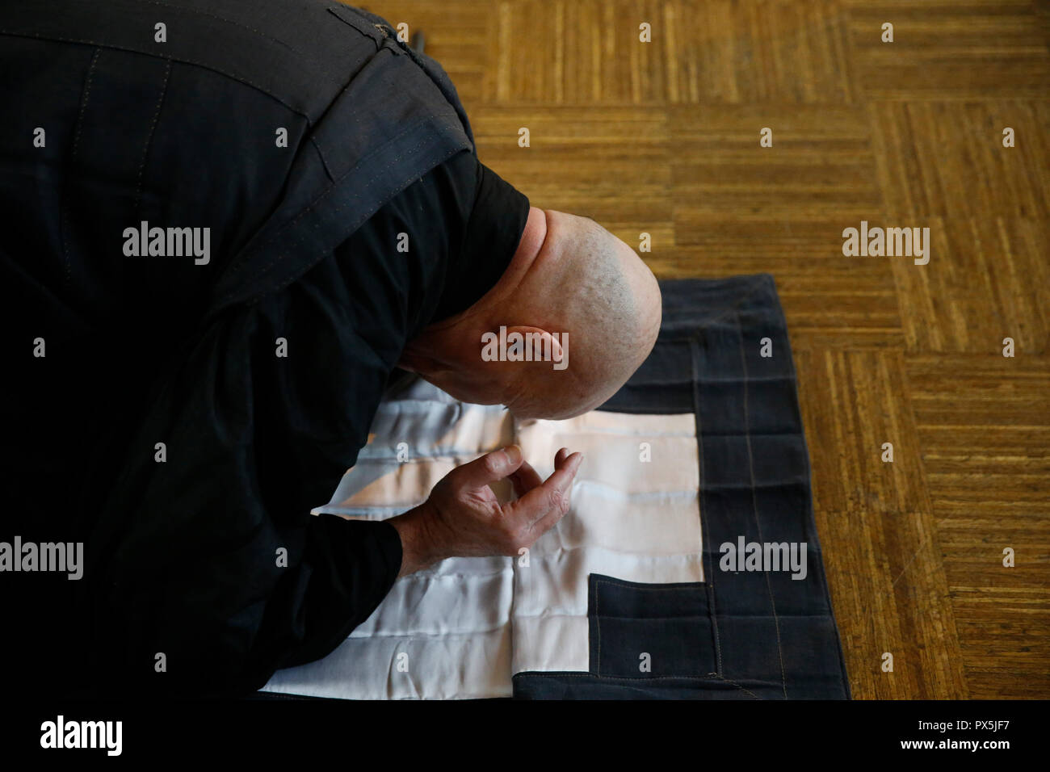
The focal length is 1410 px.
Input: Say which is nearer to the lens: the patchwork cloth or the surface at [487, 204].
Output: surface at [487, 204]
Input: What depth does the camera see the surface at [803, 551] at in metres?
Output: 1.39
Input: Work out how far the surface at [1028, 446] is from the camera's viewpoint. I need it in metres.
Output: 1.47
Input: What's the distance from my viewpoint to the surface at [342, 357] in metres?
Output: 1.12
